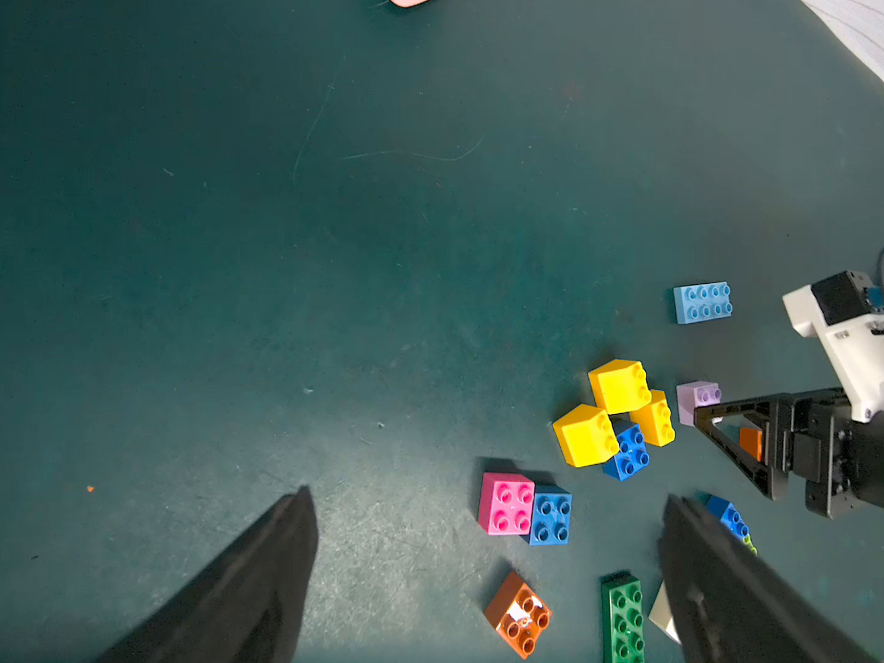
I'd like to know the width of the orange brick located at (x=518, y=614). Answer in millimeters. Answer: About 39 mm.
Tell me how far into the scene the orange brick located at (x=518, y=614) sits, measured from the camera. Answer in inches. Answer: The orange brick located at (x=518, y=614) sits about 10.7 in away.
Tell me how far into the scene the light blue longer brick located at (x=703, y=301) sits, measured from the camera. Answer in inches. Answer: Looks like 14.9 in.
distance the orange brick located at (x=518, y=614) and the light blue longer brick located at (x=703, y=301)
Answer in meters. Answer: I get 0.281 m.
